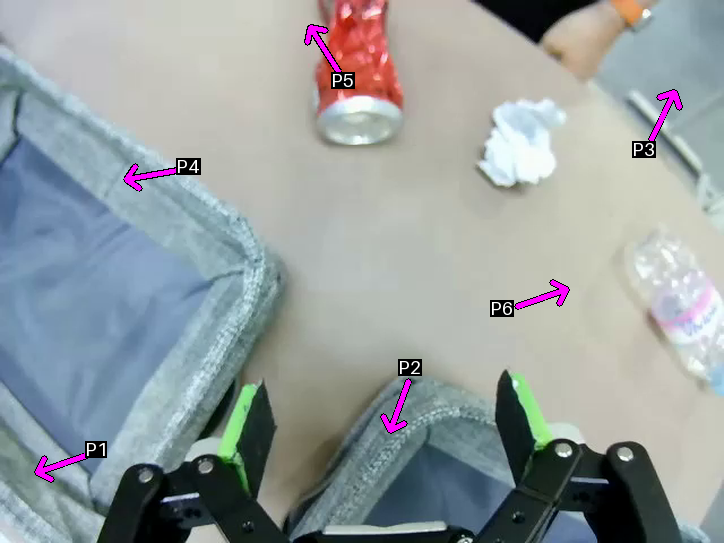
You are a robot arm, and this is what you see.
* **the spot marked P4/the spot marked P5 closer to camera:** the spot marked P4
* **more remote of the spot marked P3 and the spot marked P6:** the spot marked P3
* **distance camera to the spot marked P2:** 178 millimetres
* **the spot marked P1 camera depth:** 188 millimetres
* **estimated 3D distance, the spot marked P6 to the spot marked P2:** 174 millimetres
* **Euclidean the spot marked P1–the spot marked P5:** 371 millimetres
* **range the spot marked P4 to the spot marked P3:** 2129 millimetres
